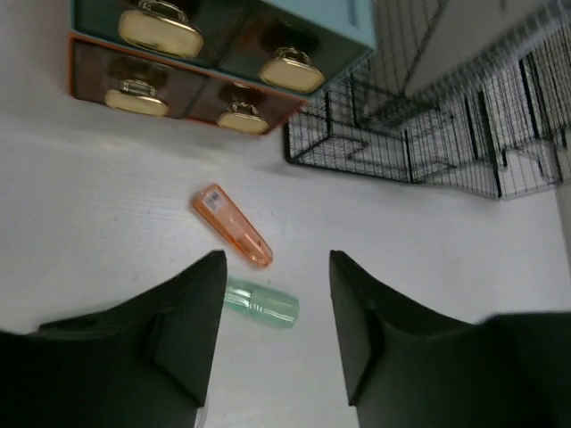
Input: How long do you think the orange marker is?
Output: 8.3 centimetres
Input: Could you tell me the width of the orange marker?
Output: 2.4 centimetres
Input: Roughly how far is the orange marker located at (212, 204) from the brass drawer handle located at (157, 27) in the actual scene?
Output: 13.6 centimetres
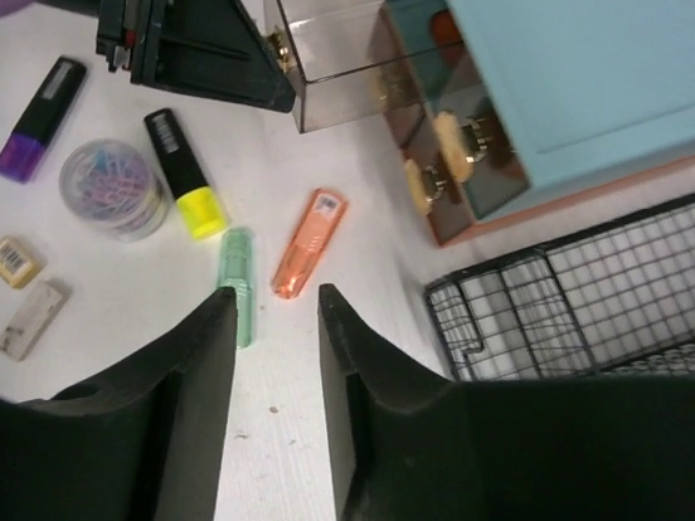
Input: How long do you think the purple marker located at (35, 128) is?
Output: 10.3 centimetres
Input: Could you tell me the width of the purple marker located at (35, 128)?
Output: 2.7 centimetres
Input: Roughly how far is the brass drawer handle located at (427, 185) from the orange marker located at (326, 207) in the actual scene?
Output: 7.3 centimetres
